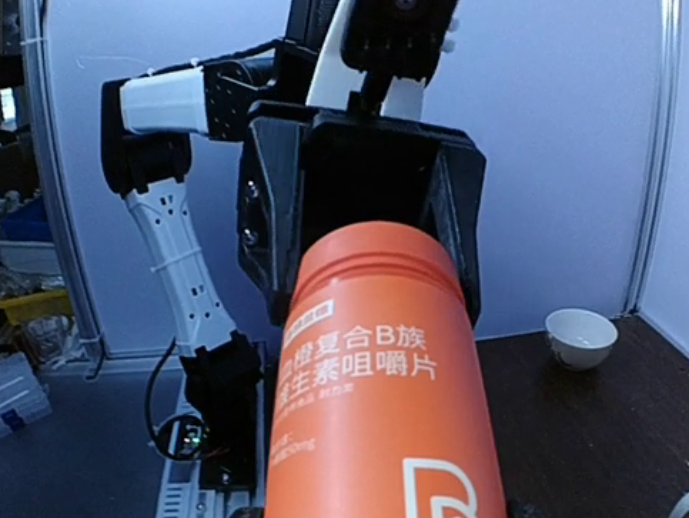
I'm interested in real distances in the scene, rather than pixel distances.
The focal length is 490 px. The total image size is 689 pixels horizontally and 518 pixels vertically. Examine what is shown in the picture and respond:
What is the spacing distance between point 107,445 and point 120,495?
0.317 feet

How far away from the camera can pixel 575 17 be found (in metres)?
0.647

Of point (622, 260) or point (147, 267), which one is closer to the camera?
point (147, 267)

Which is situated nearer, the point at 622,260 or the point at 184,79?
the point at 184,79

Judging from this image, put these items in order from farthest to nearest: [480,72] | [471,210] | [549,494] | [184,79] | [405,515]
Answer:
1. [480,72]
2. [549,494]
3. [184,79]
4. [471,210]
5. [405,515]

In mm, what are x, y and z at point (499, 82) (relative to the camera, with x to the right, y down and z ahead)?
(233, -271, 679)

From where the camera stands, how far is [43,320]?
31.51 inches

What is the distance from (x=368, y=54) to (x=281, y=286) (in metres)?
0.089

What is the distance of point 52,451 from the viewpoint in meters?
0.553

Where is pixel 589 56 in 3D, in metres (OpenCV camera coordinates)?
(0.396, -0.337, 0.676)

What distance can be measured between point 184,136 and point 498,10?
48.3 cm

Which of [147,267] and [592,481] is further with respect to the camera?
[147,267]

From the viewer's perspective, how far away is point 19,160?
115.3cm

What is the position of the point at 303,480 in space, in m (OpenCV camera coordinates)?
(-0.008, 0.039, 0.079)

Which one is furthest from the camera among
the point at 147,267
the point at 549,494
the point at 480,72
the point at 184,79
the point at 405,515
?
the point at 147,267

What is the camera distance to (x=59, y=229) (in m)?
0.660

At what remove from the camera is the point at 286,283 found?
14.0 centimetres

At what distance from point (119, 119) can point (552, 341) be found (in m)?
0.645

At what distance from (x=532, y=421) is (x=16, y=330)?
36.95 inches

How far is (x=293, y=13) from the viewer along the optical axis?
275mm

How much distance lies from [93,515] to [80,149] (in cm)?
49.9

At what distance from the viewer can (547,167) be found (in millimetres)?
745

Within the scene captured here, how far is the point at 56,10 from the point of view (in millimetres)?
549
